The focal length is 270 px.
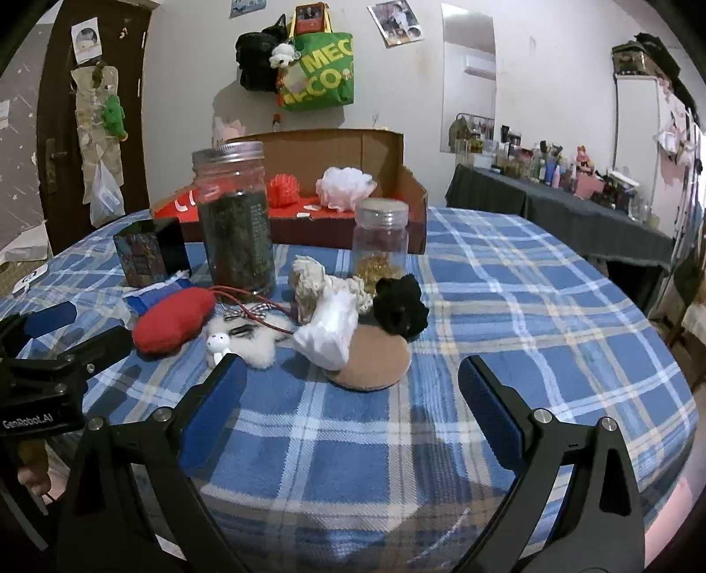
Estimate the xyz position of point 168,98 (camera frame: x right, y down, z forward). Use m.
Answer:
(-1.079, -1.081, 1.063)

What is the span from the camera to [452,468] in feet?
0.323

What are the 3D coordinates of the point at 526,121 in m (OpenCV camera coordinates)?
(0.963, -0.875, 1.068)

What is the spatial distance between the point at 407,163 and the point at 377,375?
1.319 m

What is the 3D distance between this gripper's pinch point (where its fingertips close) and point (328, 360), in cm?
1.8

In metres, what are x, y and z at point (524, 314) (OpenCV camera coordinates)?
(0.147, 0.028, 0.196)

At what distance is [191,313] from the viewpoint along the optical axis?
0.167 m

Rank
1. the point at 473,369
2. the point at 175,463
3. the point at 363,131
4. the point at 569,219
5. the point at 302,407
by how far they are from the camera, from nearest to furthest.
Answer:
the point at 175,463, the point at 473,369, the point at 302,407, the point at 363,131, the point at 569,219

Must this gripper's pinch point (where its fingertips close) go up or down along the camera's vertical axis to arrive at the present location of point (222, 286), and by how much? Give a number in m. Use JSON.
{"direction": "up", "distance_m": 0.032}

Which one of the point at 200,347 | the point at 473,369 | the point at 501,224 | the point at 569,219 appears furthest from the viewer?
the point at 569,219

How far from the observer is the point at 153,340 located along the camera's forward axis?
0.466ft

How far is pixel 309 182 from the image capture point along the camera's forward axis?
0.518m

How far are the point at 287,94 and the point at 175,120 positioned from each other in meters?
0.777

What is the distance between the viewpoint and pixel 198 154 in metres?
0.155

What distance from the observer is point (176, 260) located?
0.746ft

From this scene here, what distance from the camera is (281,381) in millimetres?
149

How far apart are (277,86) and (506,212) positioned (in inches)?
41.88

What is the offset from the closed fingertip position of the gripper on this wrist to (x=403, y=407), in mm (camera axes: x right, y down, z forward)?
(27, 31, 5)

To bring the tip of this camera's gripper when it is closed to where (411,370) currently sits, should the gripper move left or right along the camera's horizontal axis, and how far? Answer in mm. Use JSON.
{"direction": "right", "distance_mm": 36}

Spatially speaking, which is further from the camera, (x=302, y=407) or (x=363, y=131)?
(x=363, y=131)

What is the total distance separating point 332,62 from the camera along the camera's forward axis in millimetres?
869

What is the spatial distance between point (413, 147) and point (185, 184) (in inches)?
51.39

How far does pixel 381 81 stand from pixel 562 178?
1.022 meters

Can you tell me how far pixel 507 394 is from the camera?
0.075 meters

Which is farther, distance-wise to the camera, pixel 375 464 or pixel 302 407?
pixel 302 407

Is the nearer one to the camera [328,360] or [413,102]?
[328,360]

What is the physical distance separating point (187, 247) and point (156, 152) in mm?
1568
